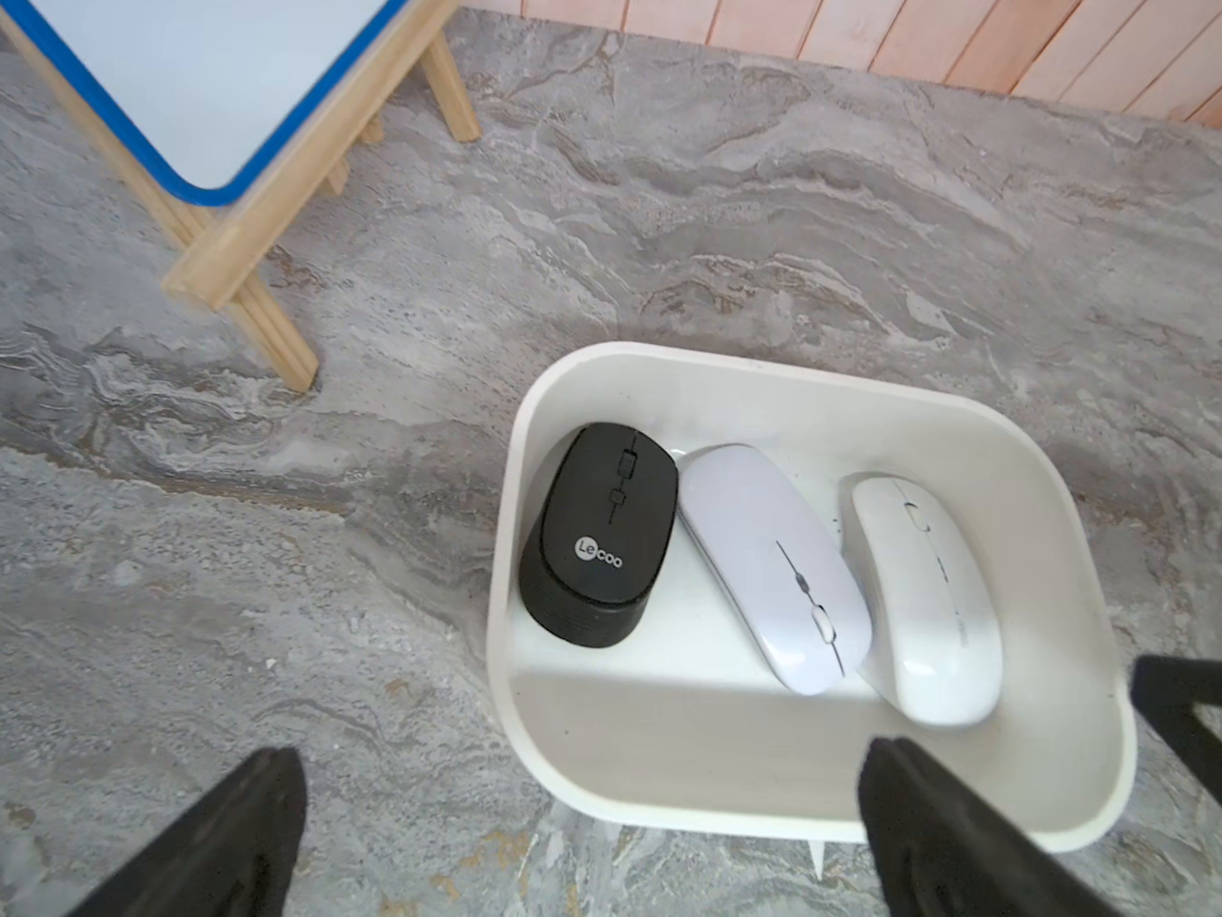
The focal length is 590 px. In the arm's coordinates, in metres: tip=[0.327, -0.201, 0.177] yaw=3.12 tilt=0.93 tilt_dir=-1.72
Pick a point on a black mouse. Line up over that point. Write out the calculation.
Black mouse: pixel (595, 544)
Where the gripper would land: (530, 749)
Offset right in the picture: about 0.027 m
Offset up in the picture: about 0.070 m
Picture right, in the arm's axes = (cos(yaw), sin(yaw)) = (cos(3.12), sin(3.12)) = (-1.000, 0.022)
Picture up, in the arm's axes = (-sin(yaw), cos(yaw)) = (-0.022, -1.000)
Move = offset right * picture right + offset up * picture up = 0.027 * (-1.000, 0.022) + 0.070 * (-0.022, -1.000) = (-0.029, -0.069) m
Target = tip + move = (0.327, -0.201) + (-0.029, -0.069) = (0.298, -0.270) m
Distance to move = sqrt((-0.029)^2 + (-0.069)^2) = 0.075 m
Lined up already (within 0.02 m)? 0.075 >= 0.02, so no
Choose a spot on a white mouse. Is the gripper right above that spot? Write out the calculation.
White mouse: pixel (936, 655)
Where the gripper would land: (530, 749)
Offset right in the picture: about 0.173 m
Offset up in the picture: about 0.031 m
Picture right, in the arm's axes = (cos(yaw), sin(yaw)) = (cos(3.12), sin(3.12)) = (-1.000, 0.022)
Picture up, in the arm's axes = (-sin(yaw), cos(yaw)) = (-0.022, -1.000)
Move = offset right * picture right + offset up * picture up = 0.173 * (-1.000, 0.022) + 0.031 * (-0.022, -1.000) = (-0.174, -0.027) m
Target = tip + move = (0.327, -0.201) + (-0.174, -0.027) = (0.153, -0.228) m
Distance to move = sqrt((-0.174)^2 + (-0.027)^2) = 0.176 m
Lined up (within 0.02 m)? 0.176 >= 0.02, so no
